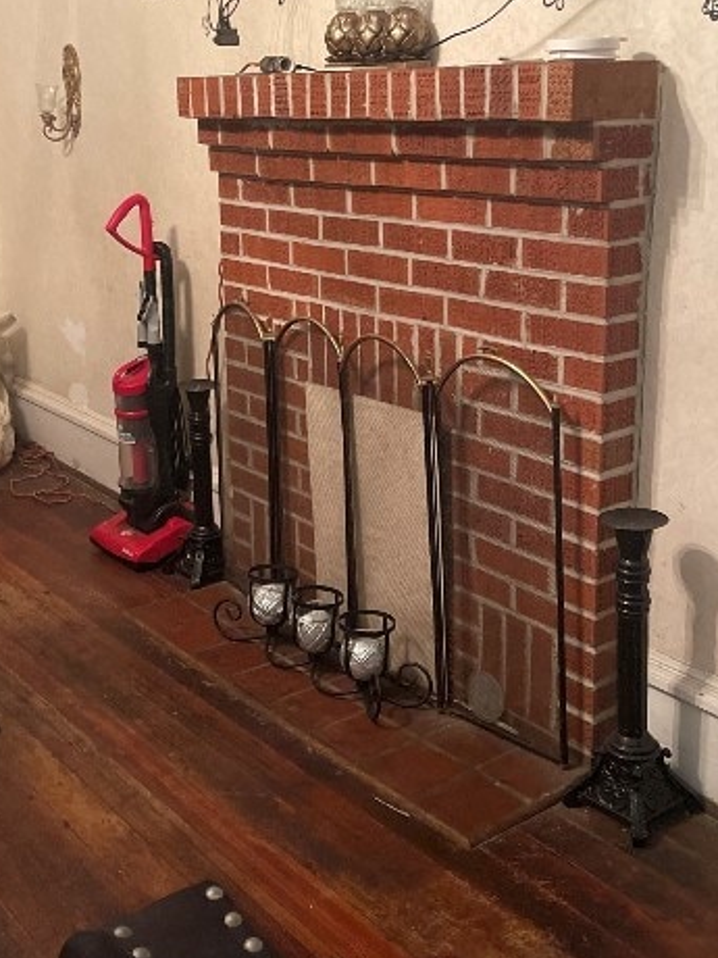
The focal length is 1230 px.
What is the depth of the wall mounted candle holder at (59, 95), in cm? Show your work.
Edges: (67, 43), (67, 151)
True size: about 34.8 cm
Size in pixels = 151 - 43 = 108 px
Distance = focal length * true size / size in pixels = 1230 * 34.8 / 108 = 396.3 cm
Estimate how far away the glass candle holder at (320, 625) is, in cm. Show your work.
Edges: (326, 585), (309, 658)
True size: about 16.3 cm
Size in pixels = sqrt((326 - 309)^2 + (658 - 585)^2) = 75 px
Distance = focal length * true size / size in pixels = 1230 * 16.3 / 75 = 267.3 cm
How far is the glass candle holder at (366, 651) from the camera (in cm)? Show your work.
Edges: (364, 609), (364, 685)
True size: about 15.9 cm
Size in pixels = 685 - 609 = 76 px
Distance = focal length * true size / size in pixels = 1230 * 15.9 / 76 = 257.3 cm
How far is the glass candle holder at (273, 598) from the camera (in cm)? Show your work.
Edges: (269, 564), (269, 633)
True size: about 15.7 cm
Size in pixels = 633 - 564 = 69 px
Distance = focal length * true size / size in pixels = 1230 * 15.7 / 69 = 279.9 cm
